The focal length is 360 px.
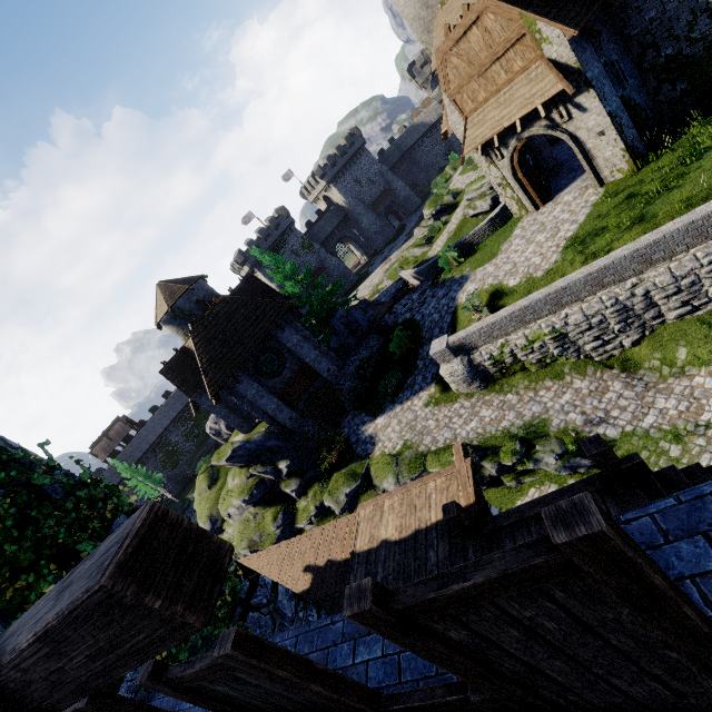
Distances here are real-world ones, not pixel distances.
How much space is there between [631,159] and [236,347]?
20567 millimetres

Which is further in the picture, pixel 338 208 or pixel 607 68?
pixel 338 208

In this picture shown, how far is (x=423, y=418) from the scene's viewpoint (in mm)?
18500

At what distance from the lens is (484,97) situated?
16250mm

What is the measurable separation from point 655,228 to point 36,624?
17179 millimetres

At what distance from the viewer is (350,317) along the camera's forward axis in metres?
23.5

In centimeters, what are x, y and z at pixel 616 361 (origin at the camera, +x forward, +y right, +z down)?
(1437, 1053, 20)

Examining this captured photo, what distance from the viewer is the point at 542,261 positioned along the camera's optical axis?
15.9 metres

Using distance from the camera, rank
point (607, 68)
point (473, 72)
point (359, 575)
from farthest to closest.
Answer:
point (473, 72)
point (607, 68)
point (359, 575)

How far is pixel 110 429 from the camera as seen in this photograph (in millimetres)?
54500

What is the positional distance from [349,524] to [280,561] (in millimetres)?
3484

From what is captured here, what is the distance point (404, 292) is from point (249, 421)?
1822 cm

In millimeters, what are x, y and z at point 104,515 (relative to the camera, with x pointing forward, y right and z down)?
(6242, -4418, 2799)

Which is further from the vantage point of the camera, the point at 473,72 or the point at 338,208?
the point at 338,208

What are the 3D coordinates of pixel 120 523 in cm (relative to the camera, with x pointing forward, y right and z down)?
(636, -421, 299)

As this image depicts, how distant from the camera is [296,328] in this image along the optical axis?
21.9 m

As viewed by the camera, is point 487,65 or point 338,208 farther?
point 338,208

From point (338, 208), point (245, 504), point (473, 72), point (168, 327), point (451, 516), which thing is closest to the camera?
point (451, 516)

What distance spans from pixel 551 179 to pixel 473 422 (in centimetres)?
1491

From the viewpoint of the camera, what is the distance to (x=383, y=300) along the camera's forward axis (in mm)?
35344

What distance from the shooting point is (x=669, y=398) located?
488 inches

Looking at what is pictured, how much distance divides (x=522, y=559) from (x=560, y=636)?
0.66 m

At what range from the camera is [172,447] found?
56.5m
